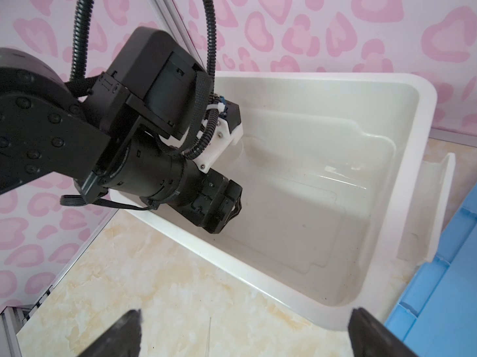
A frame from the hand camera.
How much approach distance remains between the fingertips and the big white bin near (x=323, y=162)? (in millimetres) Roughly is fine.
276mm

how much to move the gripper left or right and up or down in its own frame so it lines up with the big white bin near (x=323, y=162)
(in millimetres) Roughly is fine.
right 131mm, then down 25mm

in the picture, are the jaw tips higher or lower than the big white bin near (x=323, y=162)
lower

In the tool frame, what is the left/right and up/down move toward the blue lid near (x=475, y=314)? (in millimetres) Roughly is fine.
right 256mm, then down 129mm

